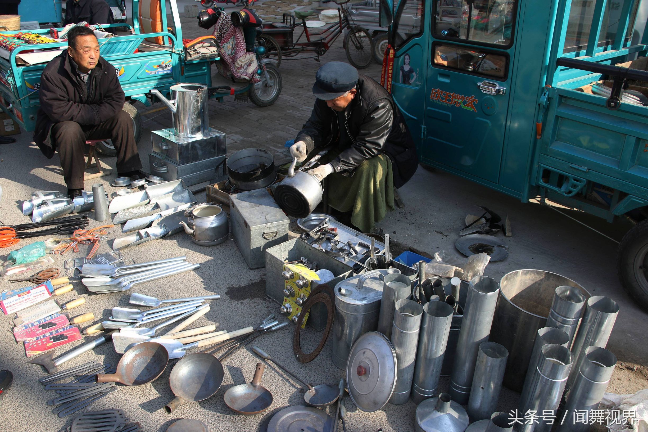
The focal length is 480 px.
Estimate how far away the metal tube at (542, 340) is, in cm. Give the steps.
Edge pixels: (541, 328), (523, 394)
Real span across the line of sight ≈ 32.9 cm
Apparent span = √((541 - 523)² + (394 - 328)²) = 68 px
Depth = focal length · real span / apparent span = 480 · 32.9 / 68 = 232.2 cm
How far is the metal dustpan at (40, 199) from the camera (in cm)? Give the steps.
Edge pixels: (22, 213), (59, 191)
Real span across the line of sight ≈ 39.5 cm
Apparent span = √((59 - 22)² + (213 - 191)²) = 43 px
Depth = focal length · real span / apparent span = 480 · 39.5 / 43 = 440.9 cm
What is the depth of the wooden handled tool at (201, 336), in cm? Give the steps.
Edge pixels: (177, 340), (227, 332)
Real span across the line of sight ≈ 30.5 cm
Apparent span = √((227 - 177)² + (340 - 332)²) = 51 px
Depth = focal length · real span / apparent span = 480 · 30.5 / 51 = 287.1 cm
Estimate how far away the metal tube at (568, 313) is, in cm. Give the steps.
Edge pixels: (583, 293), (568, 347)
Real span across the line of sight ≈ 27.3 cm
Apparent span = √((583 - 568)² + (347 - 293)²) = 56 px
Depth = focal length · real span / apparent span = 480 · 27.3 / 56 = 234.0 cm
